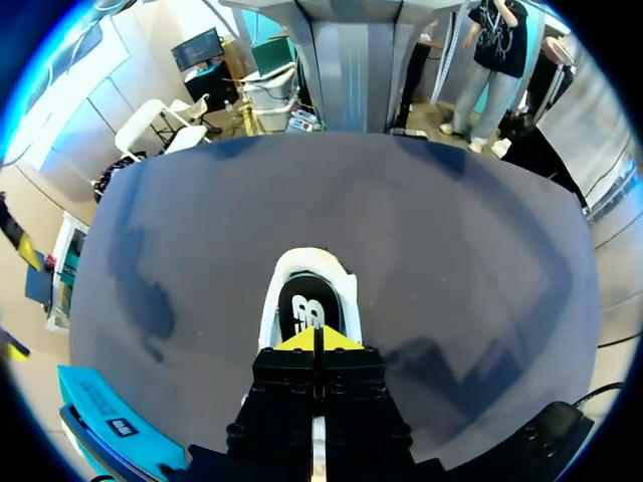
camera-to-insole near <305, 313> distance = 189 millimeters
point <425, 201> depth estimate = 302 millimeters
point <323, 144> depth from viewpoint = 370 millimeters
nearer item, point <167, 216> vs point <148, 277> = point <148, 277>
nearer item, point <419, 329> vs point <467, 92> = point <419, 329>
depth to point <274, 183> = 345 millimeters
